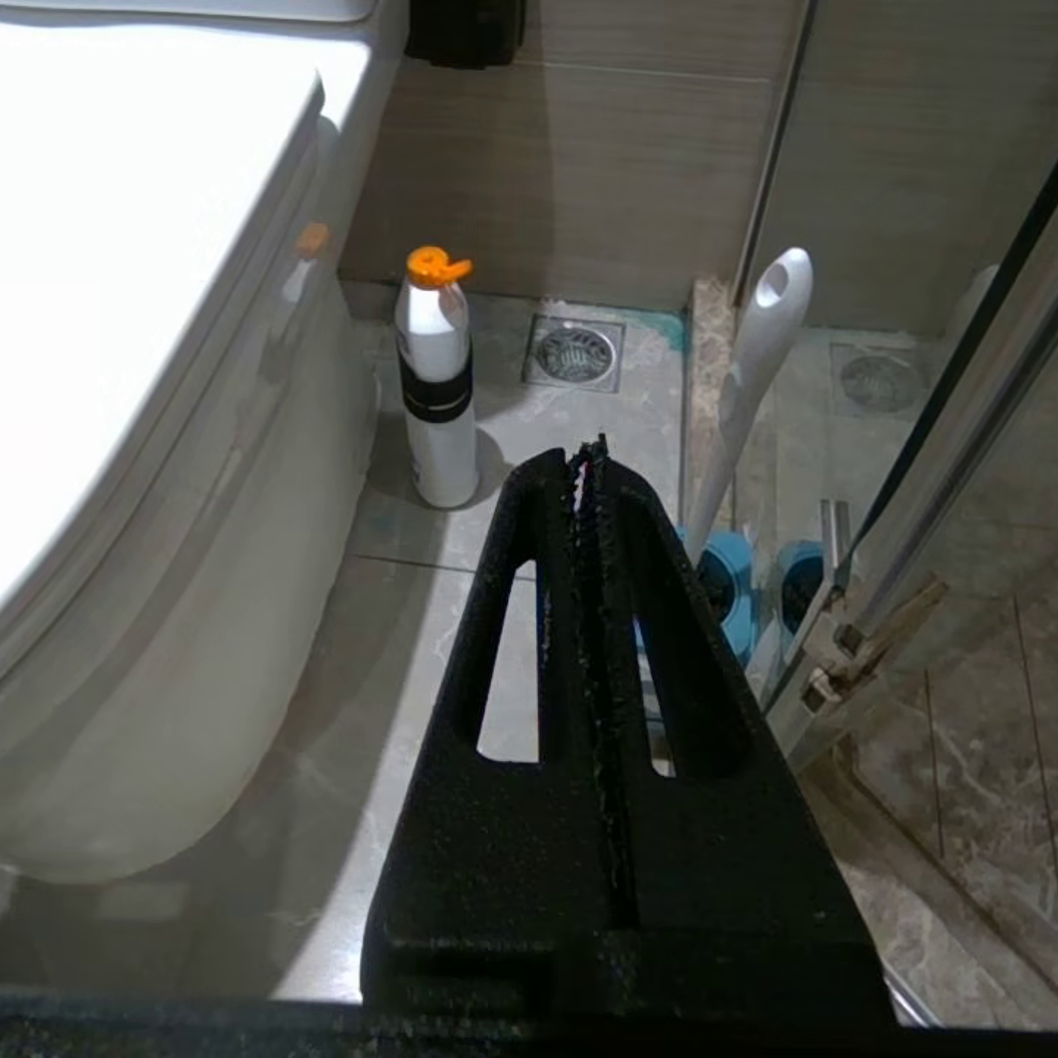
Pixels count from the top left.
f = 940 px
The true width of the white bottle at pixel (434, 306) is 55 millimeters.
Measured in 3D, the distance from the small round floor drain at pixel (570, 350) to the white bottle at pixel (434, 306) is 313 millimeters.
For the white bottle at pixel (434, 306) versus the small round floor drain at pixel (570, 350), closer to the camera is the white bottle.
